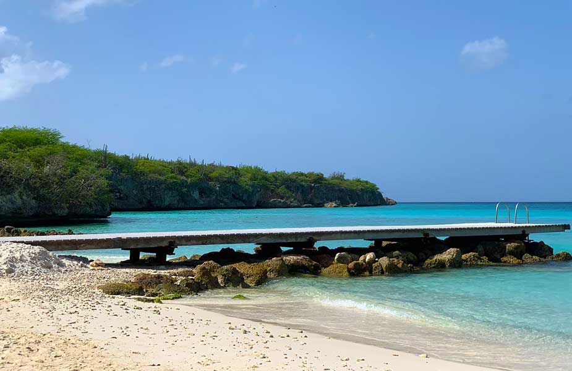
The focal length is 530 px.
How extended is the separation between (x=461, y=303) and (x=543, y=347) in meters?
3.48

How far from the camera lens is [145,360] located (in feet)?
18.7

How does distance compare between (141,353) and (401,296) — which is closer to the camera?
(141,353)

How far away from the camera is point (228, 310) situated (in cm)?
953

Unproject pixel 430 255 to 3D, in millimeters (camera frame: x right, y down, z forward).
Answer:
(4883, 2358, 17906)

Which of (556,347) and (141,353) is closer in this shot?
(141,353)

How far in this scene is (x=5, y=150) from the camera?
41906 millimetres

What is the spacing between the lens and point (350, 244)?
26391 millimetres

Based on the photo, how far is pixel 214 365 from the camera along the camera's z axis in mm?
5684

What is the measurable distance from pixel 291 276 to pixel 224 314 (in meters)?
5.24

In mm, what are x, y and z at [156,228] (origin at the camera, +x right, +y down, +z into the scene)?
(-8186, 2722, 33469)

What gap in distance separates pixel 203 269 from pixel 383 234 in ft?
26.0

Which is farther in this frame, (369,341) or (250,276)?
(250,276)

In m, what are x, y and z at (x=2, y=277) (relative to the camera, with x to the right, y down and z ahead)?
(-5.53, 1.79, 10.32)

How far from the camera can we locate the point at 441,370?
242 inches

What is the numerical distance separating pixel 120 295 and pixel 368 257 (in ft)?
26.0

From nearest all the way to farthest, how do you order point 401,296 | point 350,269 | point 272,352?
point 272,352
point 401,296
point 350,269

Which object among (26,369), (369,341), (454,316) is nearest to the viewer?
(26,369)

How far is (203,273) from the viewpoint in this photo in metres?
12.1

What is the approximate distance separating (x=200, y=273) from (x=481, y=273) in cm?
888

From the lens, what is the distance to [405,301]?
11359 millimetres

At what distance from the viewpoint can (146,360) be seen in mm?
5723

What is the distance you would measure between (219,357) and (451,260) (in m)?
12.8
